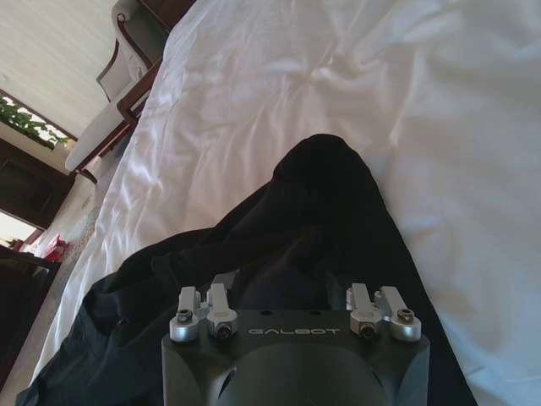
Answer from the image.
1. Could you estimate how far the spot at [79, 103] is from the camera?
Roughly 392.3 centimeters.
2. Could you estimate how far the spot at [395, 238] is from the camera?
Roughly 23.2 centimeters.
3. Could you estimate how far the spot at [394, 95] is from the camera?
Roughly 32.4 centimeters.
